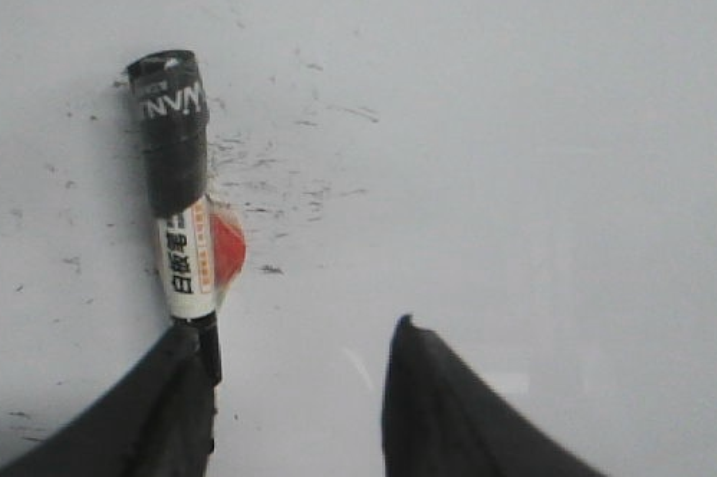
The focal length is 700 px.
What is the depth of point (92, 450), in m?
0.08
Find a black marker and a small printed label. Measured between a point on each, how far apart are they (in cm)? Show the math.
Black marker: at (167, 89), depth ≈ 19.4 cm
Small printed label: at (187, 250), depth ≈ 21.5 cm
Difference in the image plane ≈ 4.5 cm
Depth difference = 21.5 - 19.4 = 2.1 cm
Straight-line distance = sqrt(difference in the image plane^2 + depth difference^2) = sqrt(4.5^2 + 2.1^2) = 5.0 cm
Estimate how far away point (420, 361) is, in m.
0.10
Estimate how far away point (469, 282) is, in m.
0.26
